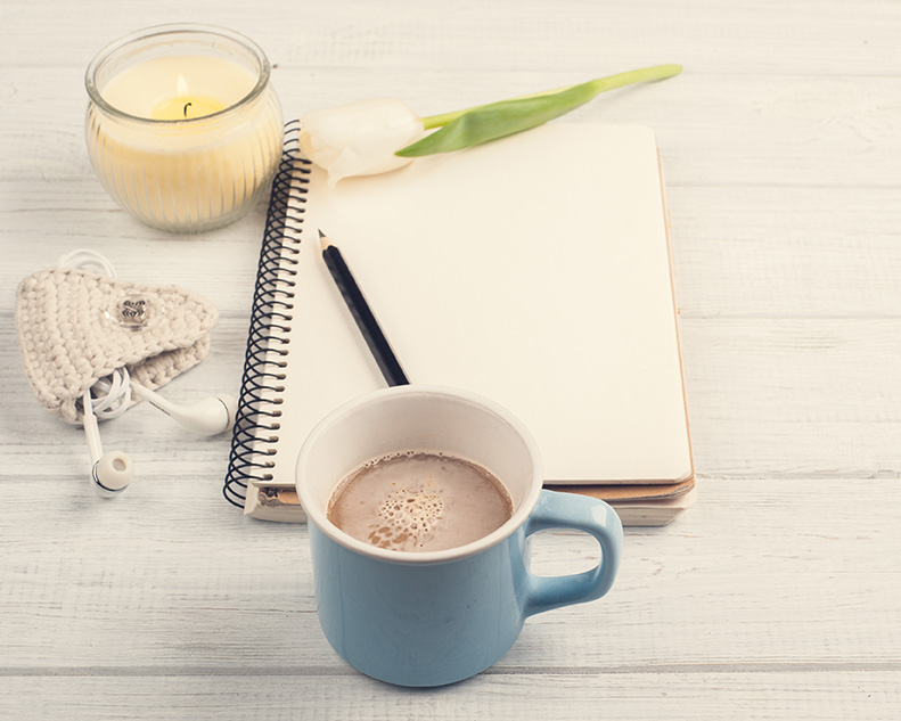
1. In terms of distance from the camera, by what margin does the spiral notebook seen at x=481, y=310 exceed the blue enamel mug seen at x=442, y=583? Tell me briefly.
Roughly 14.7 cm farther from the camera.
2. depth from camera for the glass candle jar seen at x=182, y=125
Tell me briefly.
The depth is 63.5 cm.
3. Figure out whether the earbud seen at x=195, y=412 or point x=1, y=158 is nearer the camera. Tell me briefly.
I'd say the earbud seen at x=195, y=412.
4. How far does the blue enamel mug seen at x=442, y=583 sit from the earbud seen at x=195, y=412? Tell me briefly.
It's about 15.3 cm.
